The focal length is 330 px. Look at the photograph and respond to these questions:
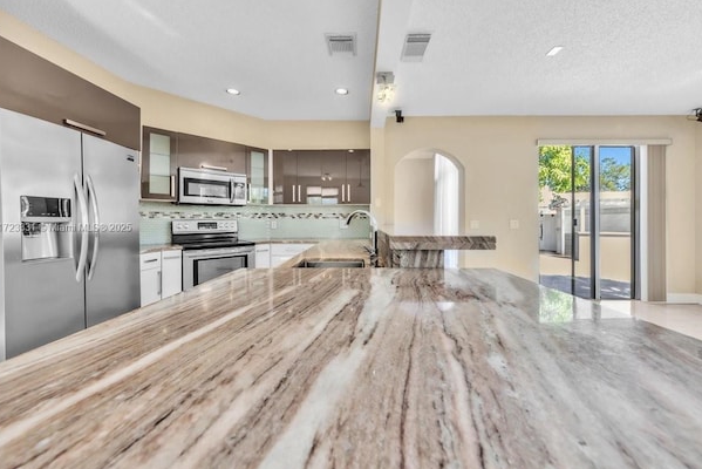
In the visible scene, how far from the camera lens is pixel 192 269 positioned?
346 centimetres

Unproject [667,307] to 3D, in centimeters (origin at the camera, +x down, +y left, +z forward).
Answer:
(92, -398, 413)

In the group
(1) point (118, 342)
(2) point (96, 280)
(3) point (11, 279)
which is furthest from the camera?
(2) point (96, 280)

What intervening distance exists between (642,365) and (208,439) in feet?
1.87

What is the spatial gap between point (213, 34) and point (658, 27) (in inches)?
124

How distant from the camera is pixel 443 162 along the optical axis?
5.97m

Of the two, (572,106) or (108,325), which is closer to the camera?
(108,325)

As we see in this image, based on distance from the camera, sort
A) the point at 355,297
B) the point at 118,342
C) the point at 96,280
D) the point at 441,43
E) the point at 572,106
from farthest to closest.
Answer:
the point at 572,106 → the point at 441,43 → the point at 96,280 → the point at 355,297 → the point at 118,342

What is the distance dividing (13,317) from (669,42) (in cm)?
449

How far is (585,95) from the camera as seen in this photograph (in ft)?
11.4

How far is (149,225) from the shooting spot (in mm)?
3640

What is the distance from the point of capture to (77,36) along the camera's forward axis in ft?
8.13

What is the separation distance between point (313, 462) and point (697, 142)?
606cm

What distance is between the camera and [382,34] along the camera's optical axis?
6.74 ft

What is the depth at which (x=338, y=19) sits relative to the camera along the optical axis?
2.21 m

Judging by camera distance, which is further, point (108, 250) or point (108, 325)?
point (108, 250)

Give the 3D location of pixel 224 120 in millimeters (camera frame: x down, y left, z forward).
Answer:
(-1409, 1556, 4093)

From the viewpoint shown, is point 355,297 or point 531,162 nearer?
point 355,297

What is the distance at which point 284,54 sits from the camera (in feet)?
8.85

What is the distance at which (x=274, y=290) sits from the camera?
3.38ft

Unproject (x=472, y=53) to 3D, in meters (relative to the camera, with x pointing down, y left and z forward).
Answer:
(-1.46, -0.98, 2.63)

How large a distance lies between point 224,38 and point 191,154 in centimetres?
157

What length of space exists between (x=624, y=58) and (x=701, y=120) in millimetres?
2344
